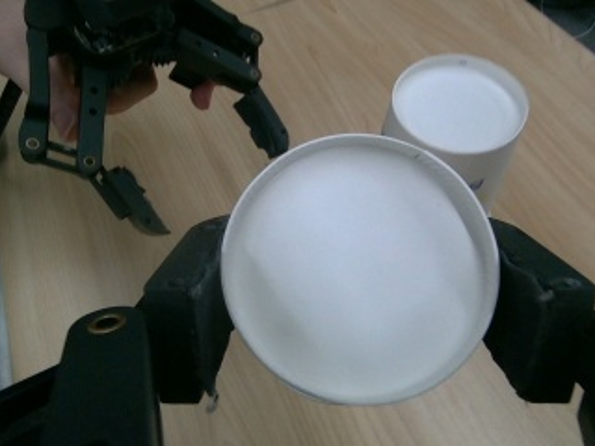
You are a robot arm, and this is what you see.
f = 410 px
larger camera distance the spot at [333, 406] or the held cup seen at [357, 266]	spot at [333, 406]
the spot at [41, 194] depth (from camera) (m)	0.39
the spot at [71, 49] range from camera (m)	0.20
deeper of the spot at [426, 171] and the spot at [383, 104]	spot at [383, 104]
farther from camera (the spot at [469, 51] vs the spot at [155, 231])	spot at [469, 51]
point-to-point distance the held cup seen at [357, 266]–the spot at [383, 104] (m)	0.35
